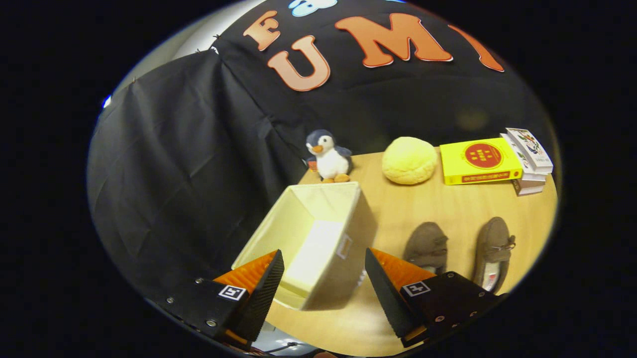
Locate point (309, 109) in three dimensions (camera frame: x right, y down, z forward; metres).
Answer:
(-0.077, -0.457, 0.769)

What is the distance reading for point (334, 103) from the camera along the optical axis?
2.192 ft

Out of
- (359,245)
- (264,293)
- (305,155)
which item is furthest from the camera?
(305,155)

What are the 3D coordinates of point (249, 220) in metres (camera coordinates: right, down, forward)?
(-0.448, 0.237, 0.894)

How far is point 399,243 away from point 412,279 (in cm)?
29.6

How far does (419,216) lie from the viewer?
356 millimetres

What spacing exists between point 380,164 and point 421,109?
310 mm

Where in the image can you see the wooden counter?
(397, 209)

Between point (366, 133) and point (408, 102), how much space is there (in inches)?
10.79

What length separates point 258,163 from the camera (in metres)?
0.958

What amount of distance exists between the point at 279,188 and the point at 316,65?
2.827 feet

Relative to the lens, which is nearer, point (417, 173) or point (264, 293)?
point (264, 293)

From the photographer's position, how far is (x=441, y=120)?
46.3cm

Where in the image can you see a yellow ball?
(408, 159)

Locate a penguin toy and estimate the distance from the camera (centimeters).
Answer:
[329, 156], 56.5 centimeters

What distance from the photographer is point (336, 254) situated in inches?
8.24

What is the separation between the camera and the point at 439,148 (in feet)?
1.592

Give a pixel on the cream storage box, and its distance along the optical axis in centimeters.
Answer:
(308,233), 44.1 centimeters

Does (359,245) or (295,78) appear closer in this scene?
(359,245)

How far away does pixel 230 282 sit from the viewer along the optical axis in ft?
0.246

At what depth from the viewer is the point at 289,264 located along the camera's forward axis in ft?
1.254
